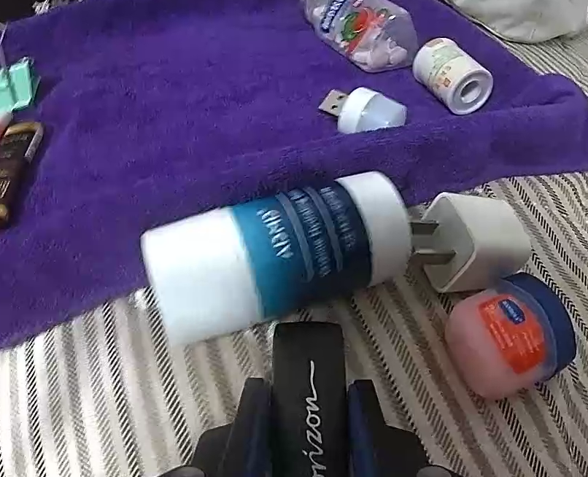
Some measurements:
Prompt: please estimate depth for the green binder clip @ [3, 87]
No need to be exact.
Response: Approximately 20 cm.

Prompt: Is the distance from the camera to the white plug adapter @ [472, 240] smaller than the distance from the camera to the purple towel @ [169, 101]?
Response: Yes.

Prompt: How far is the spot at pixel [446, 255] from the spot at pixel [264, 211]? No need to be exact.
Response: Approximately 6 cm.

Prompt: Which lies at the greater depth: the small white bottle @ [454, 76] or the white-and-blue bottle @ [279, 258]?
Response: The small white bottle.

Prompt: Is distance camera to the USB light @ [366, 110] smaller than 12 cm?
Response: No.

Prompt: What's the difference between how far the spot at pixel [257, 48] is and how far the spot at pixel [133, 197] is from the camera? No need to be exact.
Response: Approximately 12 cm.

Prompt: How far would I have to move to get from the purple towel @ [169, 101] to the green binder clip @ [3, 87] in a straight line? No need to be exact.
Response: Approximately 10 cm.

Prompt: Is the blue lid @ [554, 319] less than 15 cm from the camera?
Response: Yes.

